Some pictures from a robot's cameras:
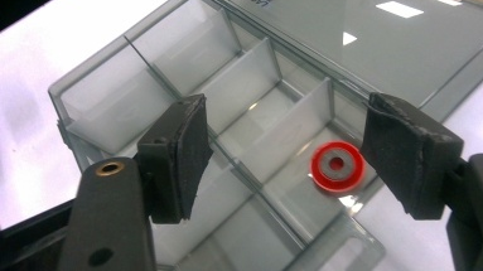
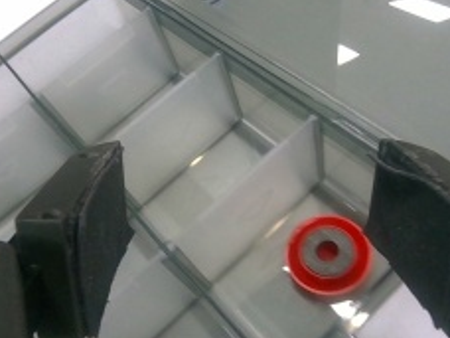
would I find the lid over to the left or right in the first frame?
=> right
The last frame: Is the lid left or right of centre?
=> right
